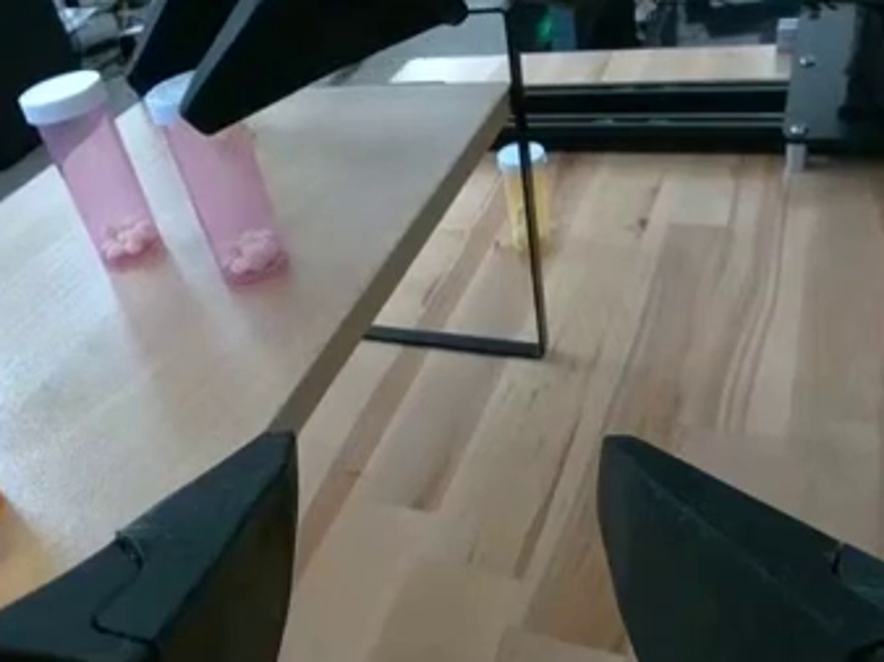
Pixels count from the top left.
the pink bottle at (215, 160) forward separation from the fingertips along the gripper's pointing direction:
6.1in
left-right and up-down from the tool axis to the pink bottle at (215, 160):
left by 2.4in; up by 0.7in
